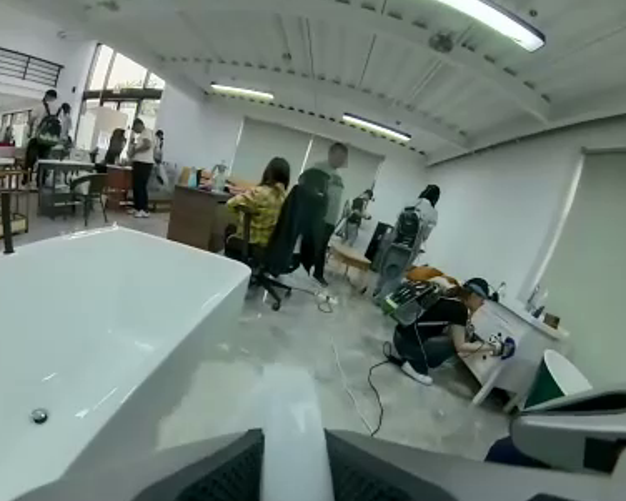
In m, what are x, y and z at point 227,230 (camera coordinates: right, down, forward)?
(-0.787, -0.204, 2.275)

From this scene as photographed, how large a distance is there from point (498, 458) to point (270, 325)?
1483mm

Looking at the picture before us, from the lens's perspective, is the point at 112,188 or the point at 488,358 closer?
the point at 488,358

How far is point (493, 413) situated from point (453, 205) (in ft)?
11.221

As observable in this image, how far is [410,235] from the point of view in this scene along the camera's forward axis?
2.714 meters

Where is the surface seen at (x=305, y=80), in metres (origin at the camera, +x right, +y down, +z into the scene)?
(-0.065, -2.797, 3.926)

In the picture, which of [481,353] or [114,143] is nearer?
[481,353]

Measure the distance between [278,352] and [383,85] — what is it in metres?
3.877

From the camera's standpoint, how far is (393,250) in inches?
108.98

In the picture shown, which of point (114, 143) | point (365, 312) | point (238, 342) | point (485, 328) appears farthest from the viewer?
point (114, 143)

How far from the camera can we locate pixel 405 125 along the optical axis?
4.225 metres

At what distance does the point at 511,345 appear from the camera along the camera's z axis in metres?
1.542

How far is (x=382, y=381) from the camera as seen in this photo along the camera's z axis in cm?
145.1

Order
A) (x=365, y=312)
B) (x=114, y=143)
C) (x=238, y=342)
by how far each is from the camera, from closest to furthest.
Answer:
(x=238, y=342), (x=365, y=312), (x=114, y=143)

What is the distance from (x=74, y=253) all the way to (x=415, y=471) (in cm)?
101.6

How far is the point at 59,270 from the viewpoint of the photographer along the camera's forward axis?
22.13 inches

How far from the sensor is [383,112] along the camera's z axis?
12.926 ft

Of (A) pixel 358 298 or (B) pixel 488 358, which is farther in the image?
(A) pixel 358 298

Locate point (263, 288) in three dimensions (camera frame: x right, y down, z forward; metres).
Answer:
(-0.461, 0.353, 2.311)

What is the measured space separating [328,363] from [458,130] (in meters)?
4.299

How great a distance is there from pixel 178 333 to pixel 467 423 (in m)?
1.803

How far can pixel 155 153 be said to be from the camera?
11.918ft

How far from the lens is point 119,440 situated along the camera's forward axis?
0.777 feet
